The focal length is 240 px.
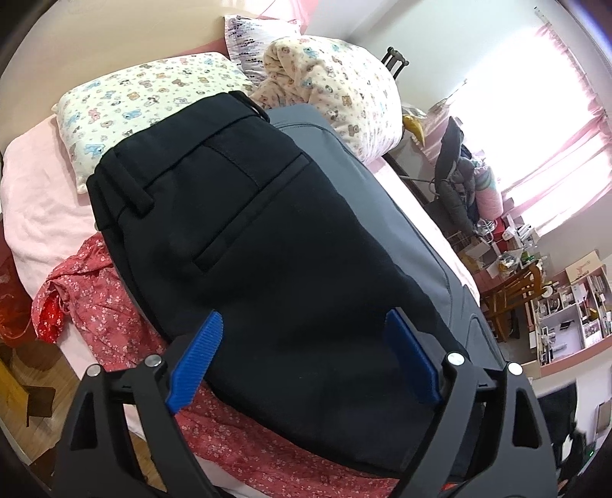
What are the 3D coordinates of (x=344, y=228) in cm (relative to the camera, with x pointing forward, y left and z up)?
(18.7, -3.2, 1.9)

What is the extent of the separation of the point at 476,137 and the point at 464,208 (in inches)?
35.77

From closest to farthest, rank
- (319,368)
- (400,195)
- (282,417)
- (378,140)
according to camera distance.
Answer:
(282,417) < (319,368) < (378,140) < (400,195)

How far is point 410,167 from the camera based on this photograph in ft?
7.102

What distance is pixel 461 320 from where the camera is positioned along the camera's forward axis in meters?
0.384

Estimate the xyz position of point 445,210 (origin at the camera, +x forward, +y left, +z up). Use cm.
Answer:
(145.5, -100.3, 29.5)

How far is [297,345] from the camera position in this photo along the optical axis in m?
0.162

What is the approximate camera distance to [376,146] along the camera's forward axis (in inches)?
28.38

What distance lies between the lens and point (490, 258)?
1.768 m

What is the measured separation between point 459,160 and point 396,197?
2.402ft

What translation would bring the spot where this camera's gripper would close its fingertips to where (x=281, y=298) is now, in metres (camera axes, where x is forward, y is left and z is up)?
(0.032, 0.017, 0.001)

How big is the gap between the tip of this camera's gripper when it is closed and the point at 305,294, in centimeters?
4.1

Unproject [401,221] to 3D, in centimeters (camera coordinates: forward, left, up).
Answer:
(36.7, -16.0, 5.0)

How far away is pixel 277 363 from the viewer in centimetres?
14.9

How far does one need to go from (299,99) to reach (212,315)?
27.50 inches

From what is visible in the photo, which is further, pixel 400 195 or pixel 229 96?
pixel 400 195

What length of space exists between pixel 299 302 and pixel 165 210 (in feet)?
0.370

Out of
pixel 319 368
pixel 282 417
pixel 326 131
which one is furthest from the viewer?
pixel 326 131

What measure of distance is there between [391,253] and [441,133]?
7.074 ft

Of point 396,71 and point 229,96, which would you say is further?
point 396,71

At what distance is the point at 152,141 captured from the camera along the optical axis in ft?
0.414

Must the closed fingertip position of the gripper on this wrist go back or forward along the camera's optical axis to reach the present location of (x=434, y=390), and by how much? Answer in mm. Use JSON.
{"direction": "back", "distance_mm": 73}

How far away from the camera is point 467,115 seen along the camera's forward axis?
1508 millimetres

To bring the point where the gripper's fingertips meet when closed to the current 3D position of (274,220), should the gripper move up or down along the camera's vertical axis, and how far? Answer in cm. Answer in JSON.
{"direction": "up", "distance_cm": 5.6}

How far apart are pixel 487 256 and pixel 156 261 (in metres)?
2.503

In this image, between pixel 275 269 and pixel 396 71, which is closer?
pixel 275 269

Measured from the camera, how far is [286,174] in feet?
0.571
